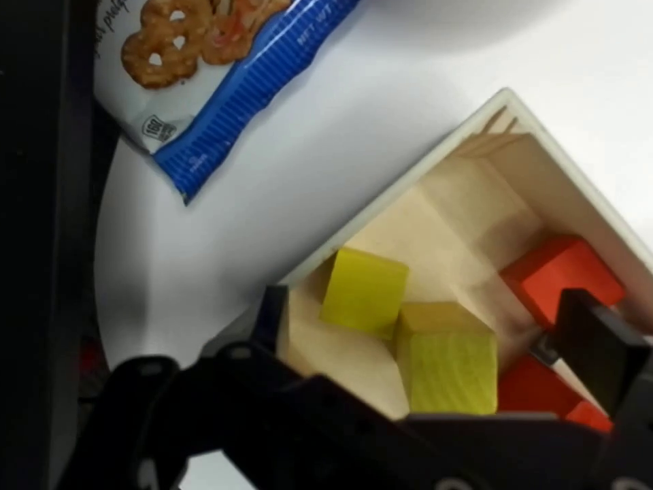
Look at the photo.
Check which of the spot at (535, 316) and the spot at (529, 122) is farther from the camera.
Answer:
spot at (535, 316)
Tell me how far into the scene the spot at (551, 369) sits, measured from the camera. Use centimeters. No need to be exact.
Answer:
20
closer one? the wooden box at (542, 173) / the spot at (556, 24)
Answer:
wooden box at (542, 173)
Which of the two, the spot at (590, 358) or the spot at (156, 115), is further from the camera?
Answer:
spot at (156, 115)
Say the depth of the spot at (626, 337). Use centimeters. No need to be exact.
Answer:
13
